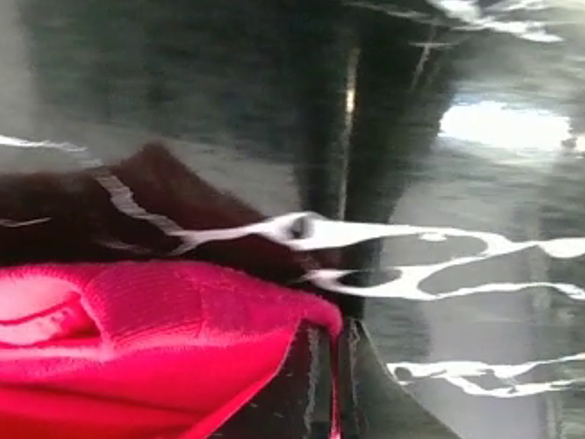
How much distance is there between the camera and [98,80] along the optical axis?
3.92 inches

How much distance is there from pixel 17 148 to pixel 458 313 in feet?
0.287

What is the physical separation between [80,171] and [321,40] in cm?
4.8

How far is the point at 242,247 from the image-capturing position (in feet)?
0.425

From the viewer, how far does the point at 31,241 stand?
134 millimetres

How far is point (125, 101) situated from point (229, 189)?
0.074ft

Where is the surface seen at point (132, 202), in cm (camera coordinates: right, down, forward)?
(-2.7, -0.3, 12.1)

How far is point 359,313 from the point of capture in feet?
0.477

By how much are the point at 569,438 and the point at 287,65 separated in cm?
15.1

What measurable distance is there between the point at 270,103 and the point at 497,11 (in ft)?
0.108

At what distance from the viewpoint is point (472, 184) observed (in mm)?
110

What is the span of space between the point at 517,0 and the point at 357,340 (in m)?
0.068

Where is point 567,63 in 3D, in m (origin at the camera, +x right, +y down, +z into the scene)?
(0.036, -0.020, 0.089)

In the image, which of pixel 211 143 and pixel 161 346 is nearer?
pixel 211 143

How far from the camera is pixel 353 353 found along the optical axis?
12.0cm

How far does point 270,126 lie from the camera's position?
104mm

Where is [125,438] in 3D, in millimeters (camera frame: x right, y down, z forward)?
(-37, 49, 158)

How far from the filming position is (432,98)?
9.6 cm

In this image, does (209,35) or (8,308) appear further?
(8,308)

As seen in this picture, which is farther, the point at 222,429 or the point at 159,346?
the point at 159,346

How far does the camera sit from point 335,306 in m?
0.142
